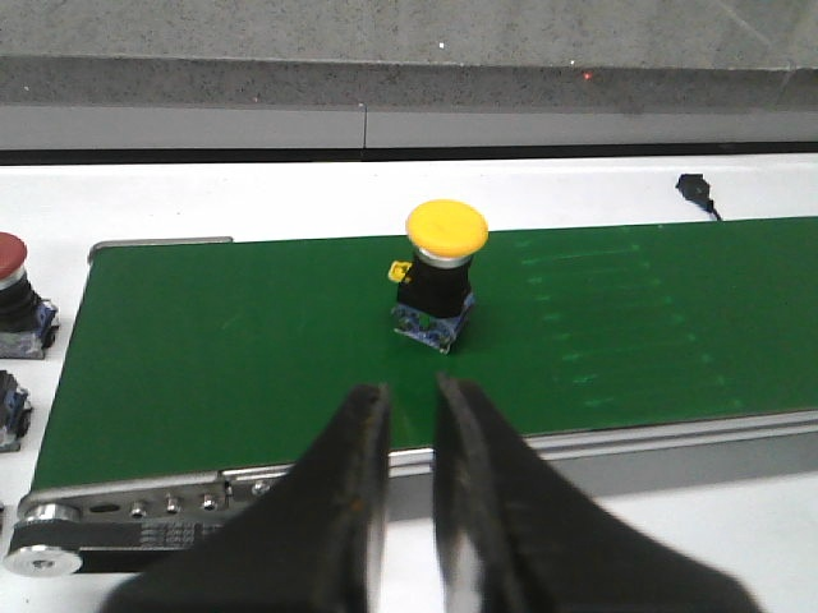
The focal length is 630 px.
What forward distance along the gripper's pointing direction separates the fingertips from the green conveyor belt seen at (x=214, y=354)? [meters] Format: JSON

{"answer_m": 0.189}

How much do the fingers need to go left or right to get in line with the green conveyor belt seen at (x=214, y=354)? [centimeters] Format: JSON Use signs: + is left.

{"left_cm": 9.6}

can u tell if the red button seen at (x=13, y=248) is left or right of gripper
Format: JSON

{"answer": "left"}

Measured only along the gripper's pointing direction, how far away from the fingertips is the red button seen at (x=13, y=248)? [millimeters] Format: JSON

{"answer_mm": 240}

